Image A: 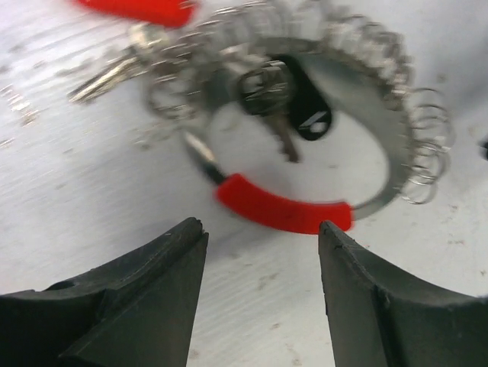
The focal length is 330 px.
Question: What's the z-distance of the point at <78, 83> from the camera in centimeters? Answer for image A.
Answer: about 13.6 centimetres

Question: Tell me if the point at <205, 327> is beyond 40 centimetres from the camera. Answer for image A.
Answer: no

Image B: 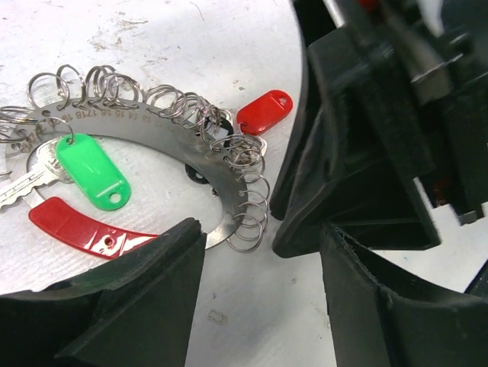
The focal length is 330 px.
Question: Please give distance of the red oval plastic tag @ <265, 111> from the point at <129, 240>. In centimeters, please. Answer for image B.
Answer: about 12.3 centimetres

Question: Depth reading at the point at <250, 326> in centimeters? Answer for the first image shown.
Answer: about 19.2 centimetres

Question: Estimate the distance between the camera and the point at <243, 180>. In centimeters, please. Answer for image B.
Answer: about 21.3 centimetres

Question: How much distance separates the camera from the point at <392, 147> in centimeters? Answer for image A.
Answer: about 18.2 centimetres

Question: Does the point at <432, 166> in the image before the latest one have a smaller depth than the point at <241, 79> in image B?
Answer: yes

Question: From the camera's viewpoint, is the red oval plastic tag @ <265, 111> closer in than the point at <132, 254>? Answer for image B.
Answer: no

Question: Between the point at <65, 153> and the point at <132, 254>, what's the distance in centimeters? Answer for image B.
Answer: about 11.4 centimetres

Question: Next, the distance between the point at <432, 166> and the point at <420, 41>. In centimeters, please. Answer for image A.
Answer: about 7.3 centimetres

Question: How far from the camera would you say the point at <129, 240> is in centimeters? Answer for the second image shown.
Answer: about 18.7 centimetres

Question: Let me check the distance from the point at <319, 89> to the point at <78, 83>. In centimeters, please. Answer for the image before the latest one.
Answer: about 10.6 centimetres

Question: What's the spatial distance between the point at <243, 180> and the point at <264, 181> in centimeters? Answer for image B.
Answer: about 1.6 centimetres

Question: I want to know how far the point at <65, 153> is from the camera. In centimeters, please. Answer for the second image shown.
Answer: about 18.8 centimetres

